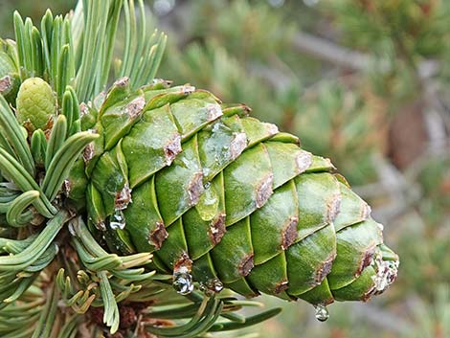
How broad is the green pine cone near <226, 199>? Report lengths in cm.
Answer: 4.7 cm
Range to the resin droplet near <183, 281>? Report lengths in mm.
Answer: 227 mm
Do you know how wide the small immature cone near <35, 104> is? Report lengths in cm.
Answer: 1.0 cm
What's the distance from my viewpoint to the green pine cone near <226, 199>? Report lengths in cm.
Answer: 22.8 cm
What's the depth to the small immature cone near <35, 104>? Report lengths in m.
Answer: 0.230 m
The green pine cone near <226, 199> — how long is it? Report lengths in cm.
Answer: 8.7 cm
